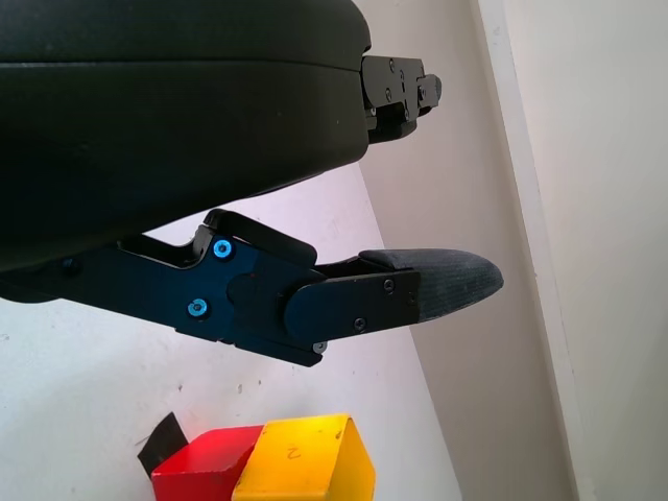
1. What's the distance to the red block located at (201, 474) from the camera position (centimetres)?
I'd say 17.2 cm.
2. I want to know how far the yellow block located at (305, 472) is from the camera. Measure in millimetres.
It's roughly 159 mm from the lens.
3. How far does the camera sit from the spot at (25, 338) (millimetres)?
Around 154 mm.
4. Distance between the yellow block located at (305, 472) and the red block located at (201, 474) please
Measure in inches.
It comes to 1.9 in.
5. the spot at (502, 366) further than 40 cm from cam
yep
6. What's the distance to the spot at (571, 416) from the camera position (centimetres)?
62.4 cm.
